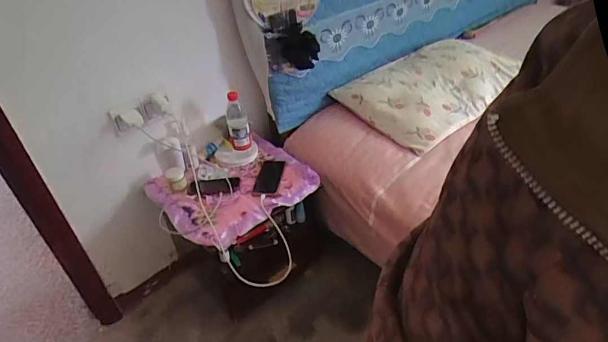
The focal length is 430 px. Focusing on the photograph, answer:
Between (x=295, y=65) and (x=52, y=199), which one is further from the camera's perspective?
(x=295, y=65)

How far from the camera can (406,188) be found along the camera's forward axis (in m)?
1.26

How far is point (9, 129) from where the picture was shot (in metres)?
1.04

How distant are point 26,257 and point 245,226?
1203 millimetres

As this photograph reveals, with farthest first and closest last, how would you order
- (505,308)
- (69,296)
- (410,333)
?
(69,296) → (410,333) → (505,308)

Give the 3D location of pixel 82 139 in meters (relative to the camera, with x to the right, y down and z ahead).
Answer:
(-0.588, -0.084, 1.128)

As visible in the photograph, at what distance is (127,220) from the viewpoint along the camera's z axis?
53.85 inches

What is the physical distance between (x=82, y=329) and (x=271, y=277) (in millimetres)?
717

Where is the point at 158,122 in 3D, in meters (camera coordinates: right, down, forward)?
(-0.424, -0.142, 1.244)

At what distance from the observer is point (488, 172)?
0.21 m

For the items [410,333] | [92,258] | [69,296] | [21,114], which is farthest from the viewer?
[69,296]

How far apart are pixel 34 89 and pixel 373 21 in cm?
107.8

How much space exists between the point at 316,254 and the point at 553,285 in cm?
134.7

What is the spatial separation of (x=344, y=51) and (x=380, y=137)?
33.0cm

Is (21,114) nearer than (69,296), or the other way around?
(21,114)

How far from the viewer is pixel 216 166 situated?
1.32 m

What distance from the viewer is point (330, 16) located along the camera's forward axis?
1390 mm

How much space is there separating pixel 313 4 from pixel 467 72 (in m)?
0.64

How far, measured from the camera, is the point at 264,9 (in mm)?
1195

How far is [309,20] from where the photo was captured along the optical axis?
1318 mm

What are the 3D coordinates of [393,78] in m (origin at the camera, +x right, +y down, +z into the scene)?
(0.325, -0.336, 1.550)

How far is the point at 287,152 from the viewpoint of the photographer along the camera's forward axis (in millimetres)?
1455
